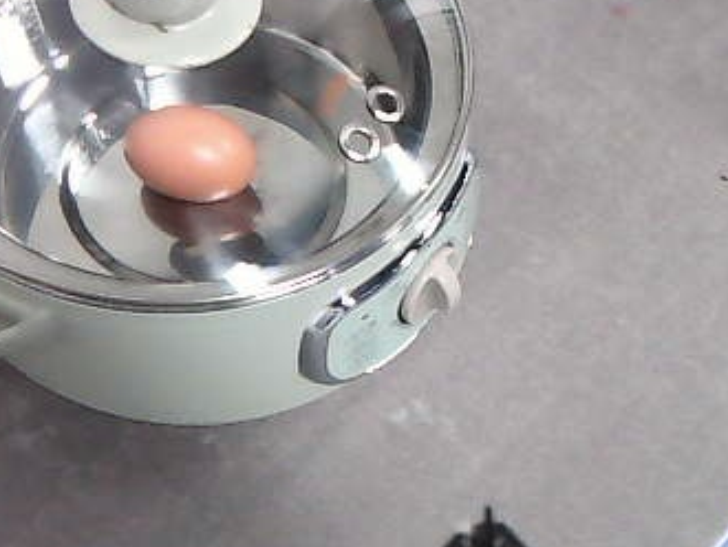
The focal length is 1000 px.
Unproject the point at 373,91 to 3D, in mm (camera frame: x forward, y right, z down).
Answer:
(504, 6, -89)

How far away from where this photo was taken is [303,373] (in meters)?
0.436

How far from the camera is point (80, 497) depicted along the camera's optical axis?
0.481 metres

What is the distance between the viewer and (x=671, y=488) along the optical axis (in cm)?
48.8

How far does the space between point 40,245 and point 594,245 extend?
285 millimetres

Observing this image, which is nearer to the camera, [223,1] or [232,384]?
[223,1]

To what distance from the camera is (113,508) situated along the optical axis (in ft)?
1.568

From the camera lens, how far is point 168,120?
45.9 centimetres

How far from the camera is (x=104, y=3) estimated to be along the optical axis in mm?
386

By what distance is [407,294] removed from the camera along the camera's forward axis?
42.9cm

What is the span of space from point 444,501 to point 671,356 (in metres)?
0.150

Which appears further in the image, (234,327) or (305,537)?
(305,537)

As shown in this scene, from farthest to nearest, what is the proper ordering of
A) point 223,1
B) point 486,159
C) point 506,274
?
1. point 486,159
2. point 506,274
3. point 223,1

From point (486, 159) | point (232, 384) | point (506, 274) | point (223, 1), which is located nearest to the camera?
point (223, 1)

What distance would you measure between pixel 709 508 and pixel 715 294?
12.6cm

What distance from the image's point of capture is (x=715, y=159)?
588mm

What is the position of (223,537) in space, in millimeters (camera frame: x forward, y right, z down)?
(472, -65, 124)

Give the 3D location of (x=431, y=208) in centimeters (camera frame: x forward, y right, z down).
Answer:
(41.4, 2.8, -2.7)

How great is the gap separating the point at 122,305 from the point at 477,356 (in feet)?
0.678

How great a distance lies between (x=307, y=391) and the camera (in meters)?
0.461

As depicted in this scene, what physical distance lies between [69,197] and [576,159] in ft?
0.913

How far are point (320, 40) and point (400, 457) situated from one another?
0.213m

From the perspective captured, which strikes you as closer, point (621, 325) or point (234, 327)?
point (234, 327)
